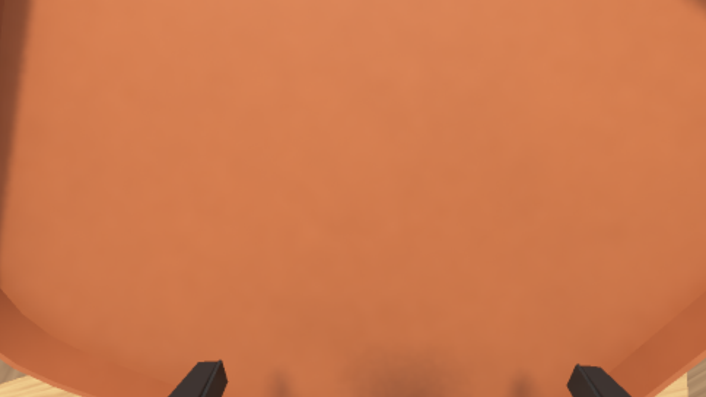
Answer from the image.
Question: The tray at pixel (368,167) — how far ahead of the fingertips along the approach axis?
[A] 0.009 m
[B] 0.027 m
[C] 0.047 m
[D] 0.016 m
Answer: [C] 0.047 m

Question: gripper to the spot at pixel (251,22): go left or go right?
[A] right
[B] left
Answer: [B] left

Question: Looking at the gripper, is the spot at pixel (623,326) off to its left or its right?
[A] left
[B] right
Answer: [B] right

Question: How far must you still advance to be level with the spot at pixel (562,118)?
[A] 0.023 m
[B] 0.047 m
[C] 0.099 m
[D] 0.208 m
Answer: [B] 0.047 m

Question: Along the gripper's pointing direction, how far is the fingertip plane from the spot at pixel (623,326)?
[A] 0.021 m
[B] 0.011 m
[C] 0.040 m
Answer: [C] 0.040 m

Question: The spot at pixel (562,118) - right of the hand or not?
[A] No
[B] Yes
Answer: [B] Yes

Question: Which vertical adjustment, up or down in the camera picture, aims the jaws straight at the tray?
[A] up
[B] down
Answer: [A] up

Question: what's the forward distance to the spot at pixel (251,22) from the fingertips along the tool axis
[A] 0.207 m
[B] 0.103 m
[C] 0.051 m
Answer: [C] 0.051 m

